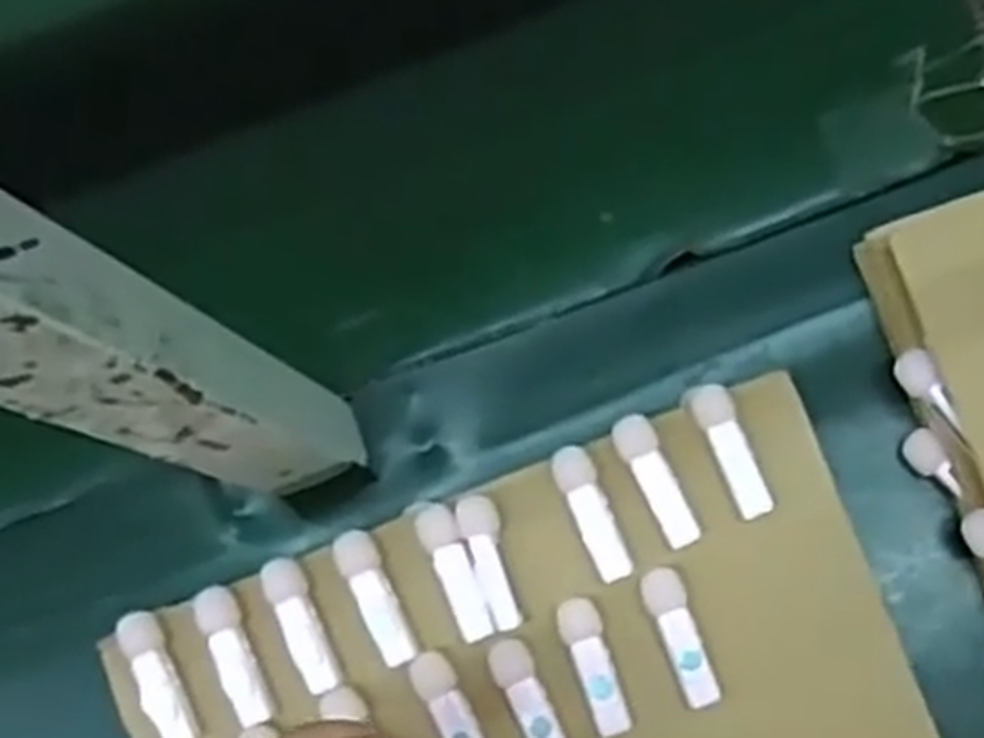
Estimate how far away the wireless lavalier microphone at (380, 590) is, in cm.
57.0
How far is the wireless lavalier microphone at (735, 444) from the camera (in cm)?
56.8
